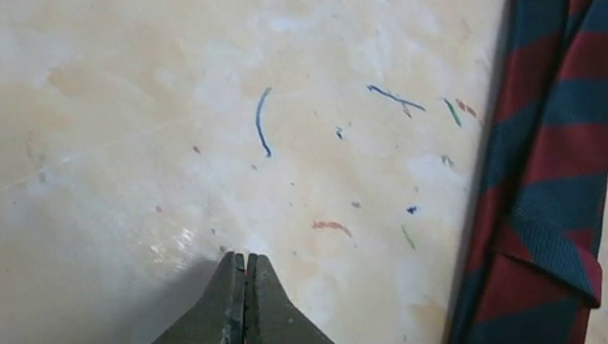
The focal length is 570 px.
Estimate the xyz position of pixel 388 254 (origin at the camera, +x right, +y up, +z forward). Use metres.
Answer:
(0.026, -0.026, 0.182)

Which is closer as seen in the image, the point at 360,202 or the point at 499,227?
the point at 360,202

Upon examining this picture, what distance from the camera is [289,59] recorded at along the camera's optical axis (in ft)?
0.59

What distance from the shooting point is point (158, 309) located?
140mm

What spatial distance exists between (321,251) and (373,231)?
0.02 m

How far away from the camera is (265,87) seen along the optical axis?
0.17 m

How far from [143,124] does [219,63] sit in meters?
0.03

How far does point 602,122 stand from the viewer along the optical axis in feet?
0.79

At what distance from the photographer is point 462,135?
213 mm

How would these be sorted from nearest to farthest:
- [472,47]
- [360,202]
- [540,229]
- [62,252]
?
[62,252]
[360,202]
[540,229]
[472,47]

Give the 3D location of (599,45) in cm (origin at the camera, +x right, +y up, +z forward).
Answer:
(12.3, 5.3, 25.3)

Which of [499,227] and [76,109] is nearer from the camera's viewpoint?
[76,109]

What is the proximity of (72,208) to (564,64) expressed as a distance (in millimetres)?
199

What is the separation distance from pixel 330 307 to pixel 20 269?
0.09 meters

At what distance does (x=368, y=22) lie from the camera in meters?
0.20

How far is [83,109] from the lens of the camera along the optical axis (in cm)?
14.2

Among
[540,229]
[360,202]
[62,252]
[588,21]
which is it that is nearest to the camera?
[62,252]

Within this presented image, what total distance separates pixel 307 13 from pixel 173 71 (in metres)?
0.05

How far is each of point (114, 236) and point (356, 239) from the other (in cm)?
7.4

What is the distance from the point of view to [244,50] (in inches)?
6.81

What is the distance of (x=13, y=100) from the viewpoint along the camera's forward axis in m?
0.13

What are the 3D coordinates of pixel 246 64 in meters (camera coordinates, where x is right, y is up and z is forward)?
(-0.018, 0.032, 0.172)

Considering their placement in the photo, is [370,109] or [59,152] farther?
[370,109]
